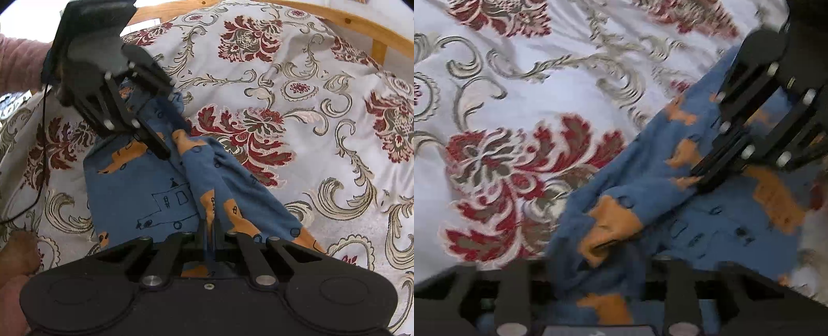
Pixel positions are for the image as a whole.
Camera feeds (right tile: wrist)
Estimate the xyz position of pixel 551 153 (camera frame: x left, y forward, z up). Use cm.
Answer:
(5.6, 23.2, 1.1)

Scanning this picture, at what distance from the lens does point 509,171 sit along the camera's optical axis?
8.55 inches

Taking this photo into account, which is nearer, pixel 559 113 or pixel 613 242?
pixel 613 242

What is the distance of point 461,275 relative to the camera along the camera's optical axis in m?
0.076

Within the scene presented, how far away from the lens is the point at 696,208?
0.209m

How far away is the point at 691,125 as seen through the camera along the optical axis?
26.6 cm

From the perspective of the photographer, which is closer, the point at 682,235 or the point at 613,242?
the point at 613,242

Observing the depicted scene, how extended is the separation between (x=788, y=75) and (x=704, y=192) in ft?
0.374

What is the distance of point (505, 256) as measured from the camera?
173mm

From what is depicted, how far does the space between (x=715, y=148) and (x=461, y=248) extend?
0.638 ft

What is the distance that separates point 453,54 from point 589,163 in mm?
197

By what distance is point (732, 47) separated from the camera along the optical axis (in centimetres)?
37.7

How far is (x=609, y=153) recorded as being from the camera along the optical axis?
0.237 meters

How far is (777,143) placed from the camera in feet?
0.600

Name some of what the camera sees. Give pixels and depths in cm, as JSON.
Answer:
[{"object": "white bedspread", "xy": [438, 99], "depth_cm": 23.4}, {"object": "pants", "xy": [674, 178], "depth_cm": 21.6}]

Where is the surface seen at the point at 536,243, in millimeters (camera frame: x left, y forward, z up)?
(56, 185, -50)

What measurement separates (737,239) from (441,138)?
25.1 centimetres

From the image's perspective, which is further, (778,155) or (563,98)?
(563,98)
